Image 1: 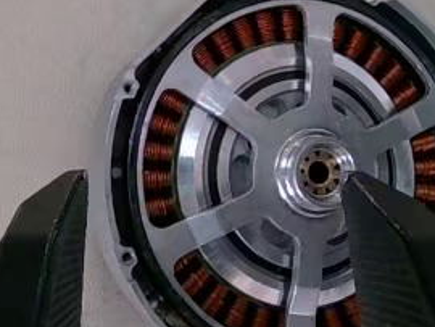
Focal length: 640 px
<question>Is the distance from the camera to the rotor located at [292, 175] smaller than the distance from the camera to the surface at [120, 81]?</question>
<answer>Yes</answer>
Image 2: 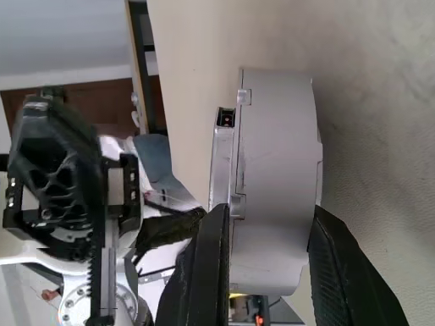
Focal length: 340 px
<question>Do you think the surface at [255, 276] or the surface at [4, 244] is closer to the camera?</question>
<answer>surface at [255, 276]</answer>
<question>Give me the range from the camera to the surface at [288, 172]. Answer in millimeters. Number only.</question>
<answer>89</answer>
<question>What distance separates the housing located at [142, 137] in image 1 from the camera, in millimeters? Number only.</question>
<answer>144</answer>
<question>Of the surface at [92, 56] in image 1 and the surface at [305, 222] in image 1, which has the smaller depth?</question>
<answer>surface at [305, 222] in image 1</answer>
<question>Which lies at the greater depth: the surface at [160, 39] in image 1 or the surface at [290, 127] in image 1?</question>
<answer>surface at [160, 39] in image 1</answer>
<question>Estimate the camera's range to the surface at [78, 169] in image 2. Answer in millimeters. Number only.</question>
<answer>126</answer>
